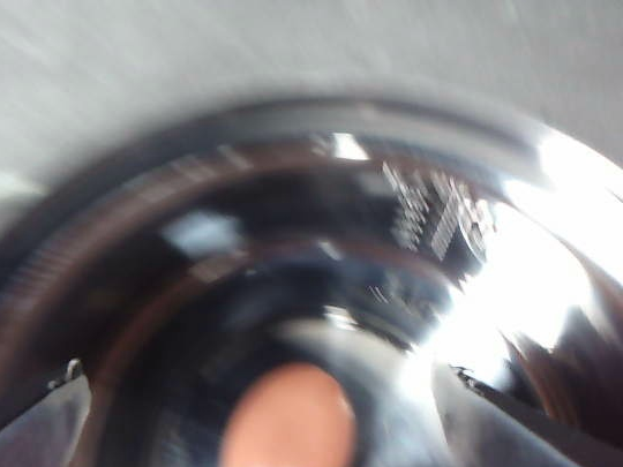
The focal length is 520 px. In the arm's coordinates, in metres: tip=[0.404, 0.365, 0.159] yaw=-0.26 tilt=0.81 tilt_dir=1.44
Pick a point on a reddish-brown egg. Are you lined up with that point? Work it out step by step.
Reddish-brown egg: pixel (289, 438)
Spot straight below the gripper: (279, 408)
Offset right in the image: about 0.004 m
Offset up in the image: about -0.009 m
Image right, in the arm's axes = (cos(yaw), sin(yaw)) = (cos(-0.26), sin(-0.26)) = (0.966, -0.257)
Image up, in the arm's axes = (-sin(yaw), cos(yaw)) = (0.257, 0.966)
Move = offset right * image right + offset up * image up = 0.004 * (0.966, -0.257) + (-0.009) * (0.257, 0.966) = (0.002, -0.010) m
Goal = tip + move = (0.404, 0.365) + (0.002, -0.010) = (0.406, 0.355) m
Length of the move = sqrt(0.002^2 + (-0.010)^2) = 0.010 m
Lined up (within 0.02 m)? 0.010 < 0.02, so yes
